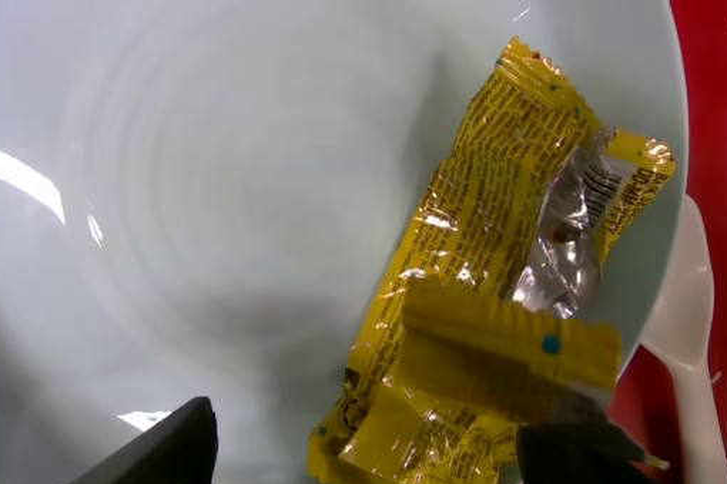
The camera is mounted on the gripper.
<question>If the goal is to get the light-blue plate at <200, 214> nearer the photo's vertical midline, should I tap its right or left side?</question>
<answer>left</answer>
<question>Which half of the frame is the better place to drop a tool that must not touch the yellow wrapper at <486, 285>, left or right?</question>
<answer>left</answer>
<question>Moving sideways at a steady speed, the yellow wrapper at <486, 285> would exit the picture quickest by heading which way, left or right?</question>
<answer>right</answer>
